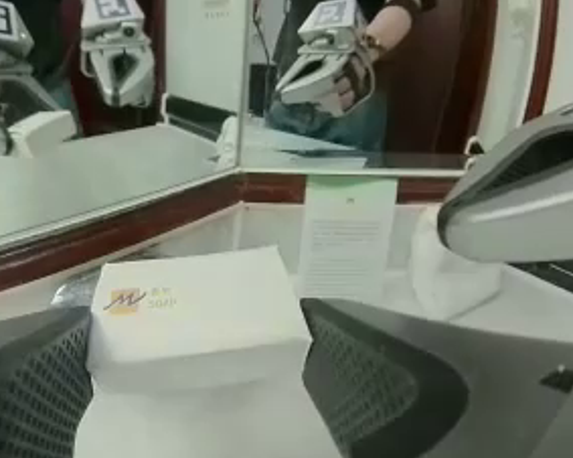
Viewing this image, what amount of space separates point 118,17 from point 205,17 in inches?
13.29

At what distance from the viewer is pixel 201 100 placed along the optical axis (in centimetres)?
69.8

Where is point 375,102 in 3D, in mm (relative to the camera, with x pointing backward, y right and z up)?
(-838, 268, 346)

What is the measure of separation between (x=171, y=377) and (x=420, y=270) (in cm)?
33.6

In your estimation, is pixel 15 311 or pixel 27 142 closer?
pixel 15 311

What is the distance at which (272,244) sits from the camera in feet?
1.134

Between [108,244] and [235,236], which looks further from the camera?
[235,236]

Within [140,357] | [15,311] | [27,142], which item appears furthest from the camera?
[27,142]

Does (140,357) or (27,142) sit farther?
(27,142)

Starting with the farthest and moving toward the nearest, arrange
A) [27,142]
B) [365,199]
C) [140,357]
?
[365,199]
[27,142]
[140,357]

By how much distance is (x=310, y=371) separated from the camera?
103 millimetres

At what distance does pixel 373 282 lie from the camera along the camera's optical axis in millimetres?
337

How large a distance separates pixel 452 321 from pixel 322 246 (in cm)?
19.4

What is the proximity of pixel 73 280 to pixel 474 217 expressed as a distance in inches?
9.72

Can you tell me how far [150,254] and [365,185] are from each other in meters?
0.211

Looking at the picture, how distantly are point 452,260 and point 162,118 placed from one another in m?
0.819

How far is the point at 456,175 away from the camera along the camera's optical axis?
35.1cm

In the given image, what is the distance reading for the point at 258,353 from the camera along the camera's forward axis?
0.094 meters

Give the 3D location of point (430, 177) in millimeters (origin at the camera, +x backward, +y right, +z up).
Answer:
(-346, 164, 52)

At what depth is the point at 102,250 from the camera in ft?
0.671

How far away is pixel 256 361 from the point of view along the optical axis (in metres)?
0.095

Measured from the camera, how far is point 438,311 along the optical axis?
0.356m

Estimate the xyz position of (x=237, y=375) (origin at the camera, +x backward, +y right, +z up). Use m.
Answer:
(-0.096, -0.013, -0.047)
